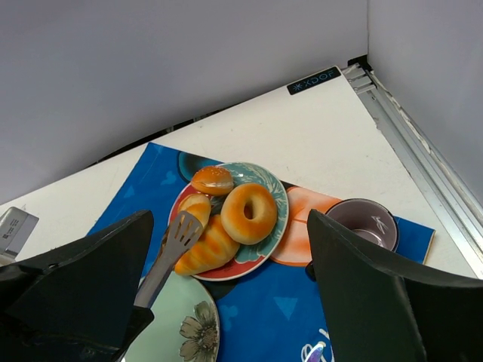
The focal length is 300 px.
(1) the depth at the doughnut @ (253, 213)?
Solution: 0.442 m
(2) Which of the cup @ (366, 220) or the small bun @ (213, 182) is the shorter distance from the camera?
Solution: The cup
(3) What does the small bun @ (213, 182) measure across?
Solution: 0.068 m
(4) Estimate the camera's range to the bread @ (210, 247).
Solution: 0.432 m
